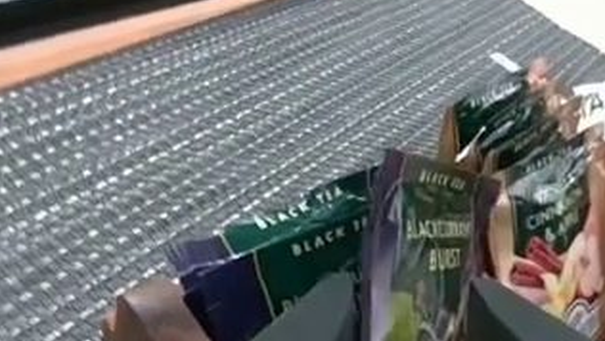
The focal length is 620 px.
In this picture, how far from the camera is point x=79, y=271? Report lengths in cm. Round it. Digits only.
18
Could you estimate how far point x=159, y=16 is from the camera? Report lengths in cm. Round it. Digits only.
28
Need depth of point x=113, y=58 from the camera. Report lengths in cm. Round it. Digits only.
25
Checking: how far is point x=159, y=16 from point x=542, y=102? Report lengths in cm. Round it. Digits only.
17
